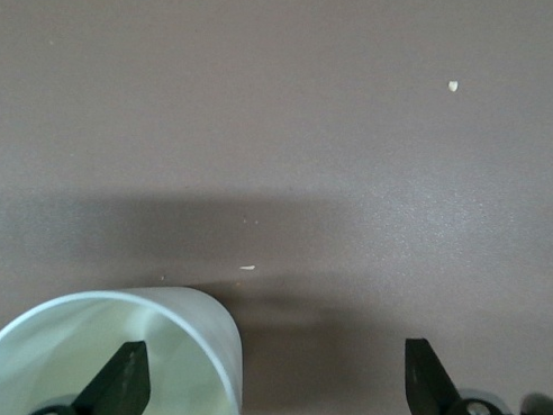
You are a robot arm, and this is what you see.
Query: distance camera the cup near (x=27, y=370)
1. 38cm 2. 15cm 3. 23cm 4. 61cm
Result: 2
Query: distance camera the point at (x=226, y=90)
1. 33cm 2. 20cm
Result: 2
Query: distance camera the point at (x=24, y=210)
1. 9cm 2. 21cm 3. 14cm 4. 6cm
Result: 2
Query: distance camera the point at (x=137, y=265)
1. 31cm 2. 20cm 3. 13cm 4. 8cm
Result: 2
Query: distance camera the point at (x=79, y=310)
1. 16cm 2. 30cm
Result: 1
